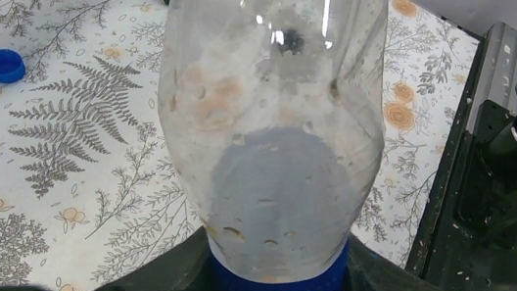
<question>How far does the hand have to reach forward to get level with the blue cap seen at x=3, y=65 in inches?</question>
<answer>About 8.4 inches.</answer>
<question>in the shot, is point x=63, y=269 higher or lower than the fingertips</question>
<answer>Lower.</answer>
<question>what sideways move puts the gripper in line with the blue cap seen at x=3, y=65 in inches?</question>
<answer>Left 9.9 inches.</answer>
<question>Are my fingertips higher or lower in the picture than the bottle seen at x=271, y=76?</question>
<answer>Lower.</answer>
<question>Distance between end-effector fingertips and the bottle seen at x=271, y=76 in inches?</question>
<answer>About 3.7 inches.</answer>
